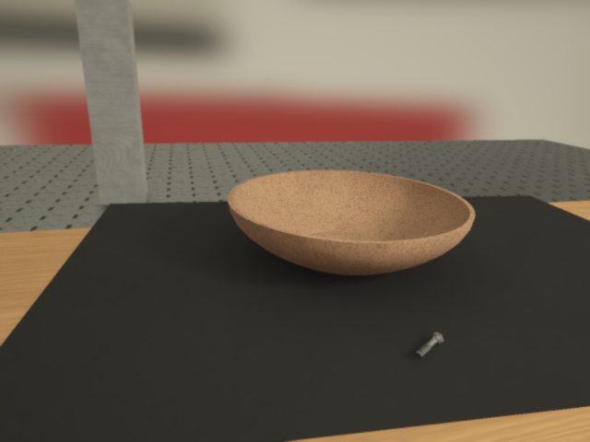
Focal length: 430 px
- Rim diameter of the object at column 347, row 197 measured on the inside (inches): 7.3
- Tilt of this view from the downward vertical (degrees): 70
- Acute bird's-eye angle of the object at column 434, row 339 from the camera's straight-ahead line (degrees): 43
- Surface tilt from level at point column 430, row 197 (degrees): 66
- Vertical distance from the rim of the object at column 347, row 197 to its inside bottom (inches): 1.8
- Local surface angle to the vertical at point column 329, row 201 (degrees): 51
